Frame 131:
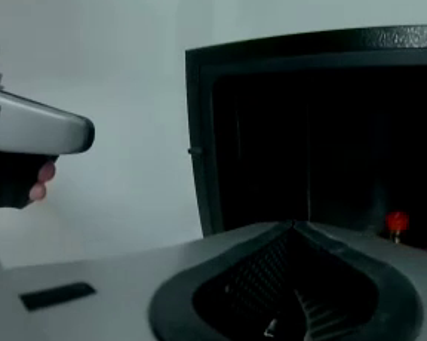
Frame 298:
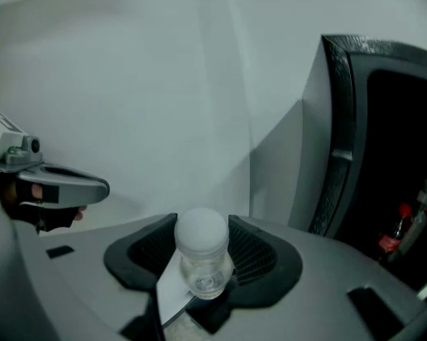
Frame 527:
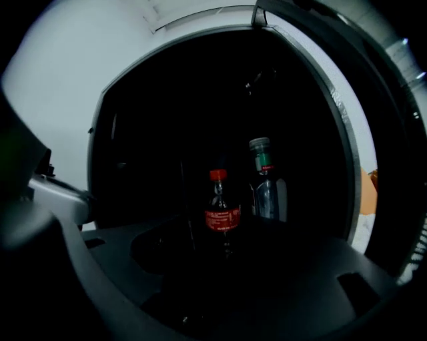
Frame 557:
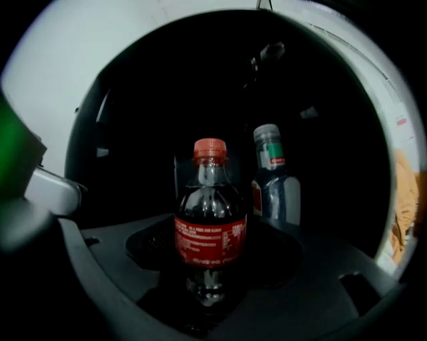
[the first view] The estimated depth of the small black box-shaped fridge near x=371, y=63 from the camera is 12.5 cm.
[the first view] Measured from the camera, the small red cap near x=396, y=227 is 22.7 cm away.
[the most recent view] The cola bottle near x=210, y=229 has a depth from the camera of 5.4 cm.
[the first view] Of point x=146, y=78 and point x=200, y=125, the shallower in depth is point x=200, y=125.
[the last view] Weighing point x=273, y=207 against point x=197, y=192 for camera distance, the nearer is point x=197, y=192.
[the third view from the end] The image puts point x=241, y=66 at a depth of 33.0 cm.
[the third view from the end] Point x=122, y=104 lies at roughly 21.7 cm from the camera.
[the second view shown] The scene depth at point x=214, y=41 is 32.5 cm.
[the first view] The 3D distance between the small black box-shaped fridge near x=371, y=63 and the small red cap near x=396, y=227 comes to 22.3 cm.
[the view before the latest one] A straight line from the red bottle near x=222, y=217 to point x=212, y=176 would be 6.4 cm long.
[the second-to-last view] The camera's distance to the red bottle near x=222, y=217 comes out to 13.4 cm.
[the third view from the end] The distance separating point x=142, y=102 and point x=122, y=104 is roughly 5.1 cm.
